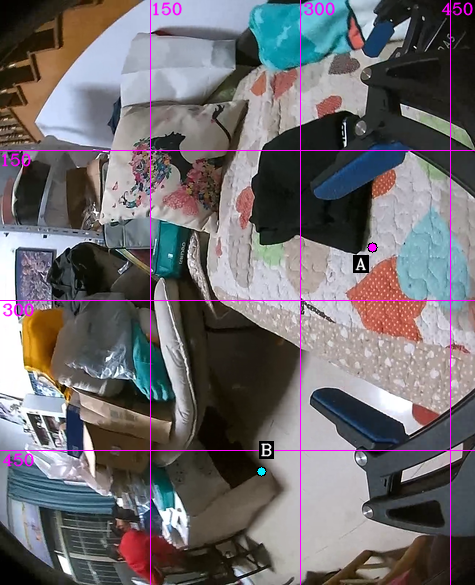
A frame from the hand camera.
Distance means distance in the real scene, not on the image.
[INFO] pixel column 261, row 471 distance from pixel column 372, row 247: 41.6 inches
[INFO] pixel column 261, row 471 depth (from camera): 31.5 inches
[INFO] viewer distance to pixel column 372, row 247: 8.6 inches
